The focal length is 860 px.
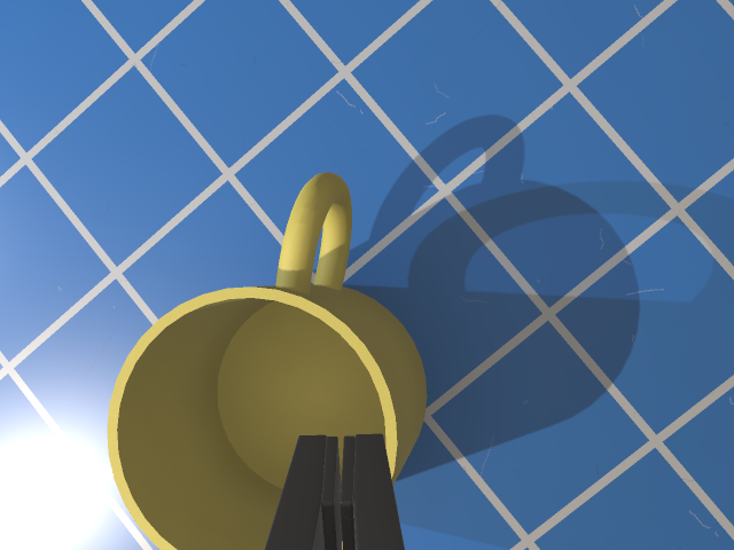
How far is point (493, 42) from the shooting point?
0.309 m

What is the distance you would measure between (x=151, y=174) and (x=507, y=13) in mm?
146

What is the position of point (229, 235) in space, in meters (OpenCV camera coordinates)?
(-0.052, -0.015, 0.324)

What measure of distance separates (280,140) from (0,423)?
0.514 ft

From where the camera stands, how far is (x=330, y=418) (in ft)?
1.031

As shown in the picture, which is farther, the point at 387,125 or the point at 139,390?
the point at 387,125

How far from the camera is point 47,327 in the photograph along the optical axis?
13.24 inches

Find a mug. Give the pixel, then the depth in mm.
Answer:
(259, 389), 318 mm

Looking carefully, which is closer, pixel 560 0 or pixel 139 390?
pixel 139 390

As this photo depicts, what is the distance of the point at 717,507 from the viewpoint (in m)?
0.296

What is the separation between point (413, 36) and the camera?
12.33 inches

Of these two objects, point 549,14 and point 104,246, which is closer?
point 549,14

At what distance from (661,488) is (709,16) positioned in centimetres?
16.7

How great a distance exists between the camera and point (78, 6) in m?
0.334

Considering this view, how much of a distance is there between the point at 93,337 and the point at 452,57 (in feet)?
0.567

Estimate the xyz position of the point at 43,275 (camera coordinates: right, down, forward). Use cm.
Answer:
(-12.6, 0.0, 33.7)

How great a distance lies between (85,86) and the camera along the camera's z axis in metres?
0.334

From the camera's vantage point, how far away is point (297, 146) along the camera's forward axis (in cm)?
32.0
